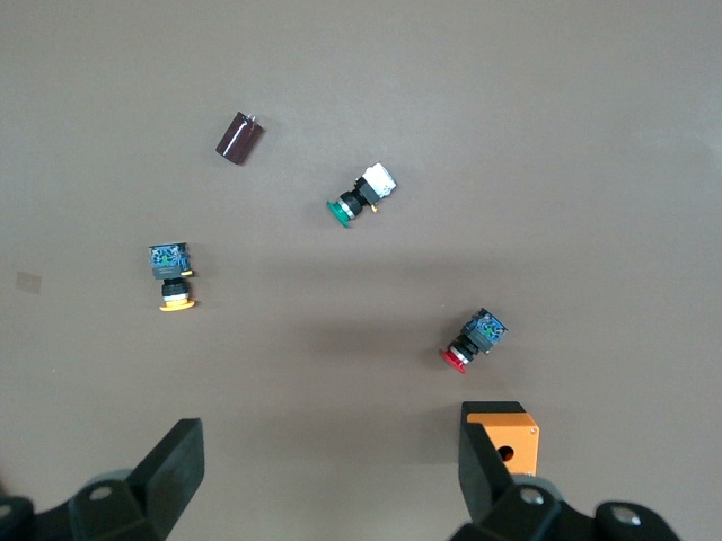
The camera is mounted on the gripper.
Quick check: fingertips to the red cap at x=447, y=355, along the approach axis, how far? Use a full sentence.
Moving straight along its axis, the tool tip reaches the level of the red cap at x=447, y=355 after 36.1 centimeters.

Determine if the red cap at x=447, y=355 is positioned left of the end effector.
no

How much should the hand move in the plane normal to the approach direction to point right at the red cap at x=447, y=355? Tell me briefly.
Shift 11.6 centimeters right and 8.5 centimeters down.

